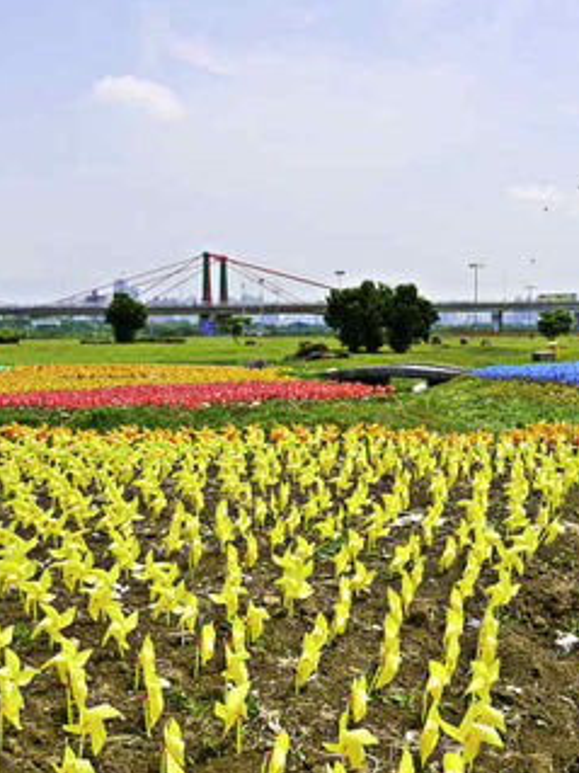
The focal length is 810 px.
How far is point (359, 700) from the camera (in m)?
3.383
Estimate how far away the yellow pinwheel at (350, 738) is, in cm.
305.3
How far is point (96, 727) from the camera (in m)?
3.015
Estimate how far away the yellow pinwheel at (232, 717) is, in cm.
324.0
